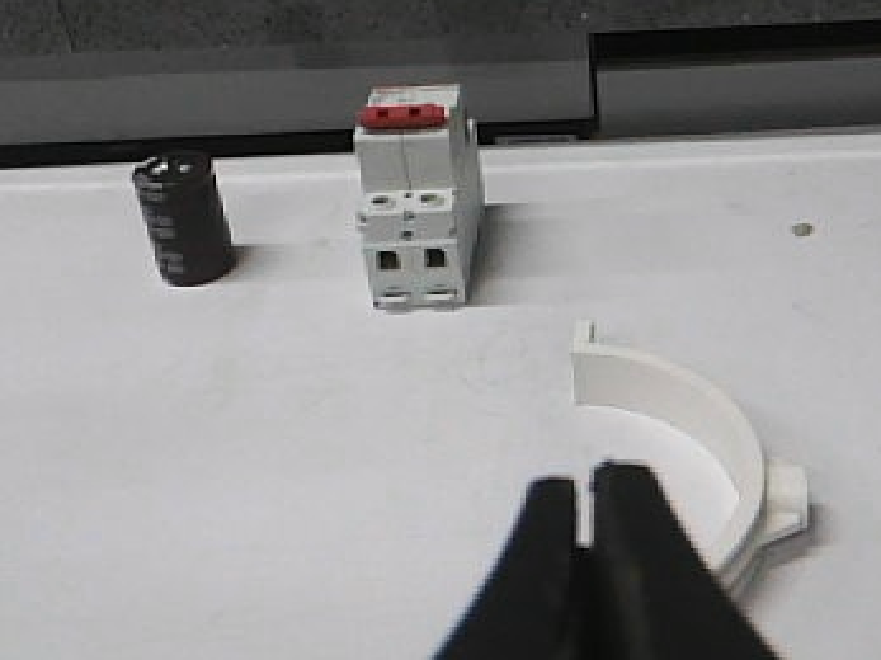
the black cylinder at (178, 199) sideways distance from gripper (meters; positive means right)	-0.156
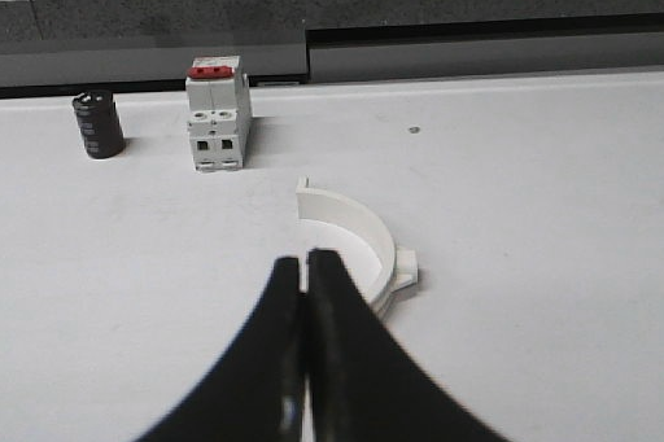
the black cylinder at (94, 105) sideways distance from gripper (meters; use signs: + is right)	-0.157
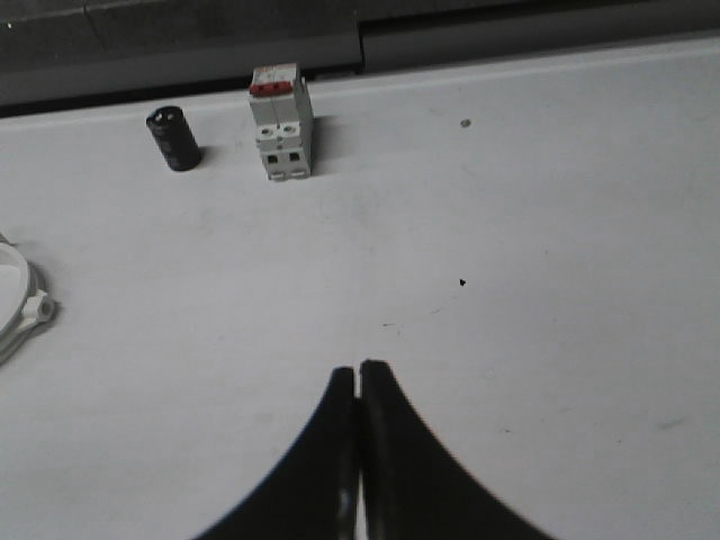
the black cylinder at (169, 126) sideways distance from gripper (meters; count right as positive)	-0.153
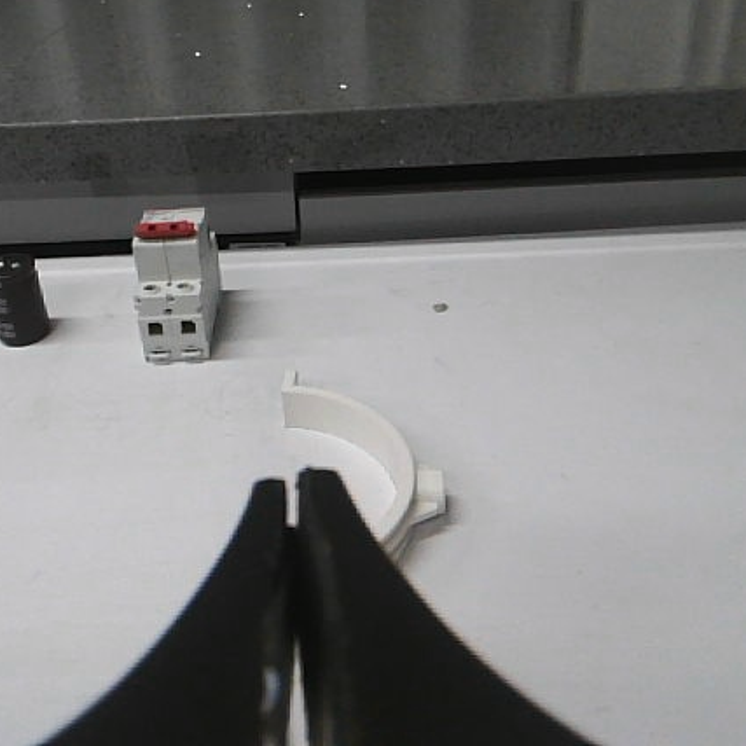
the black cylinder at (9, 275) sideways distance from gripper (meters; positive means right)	-0.157
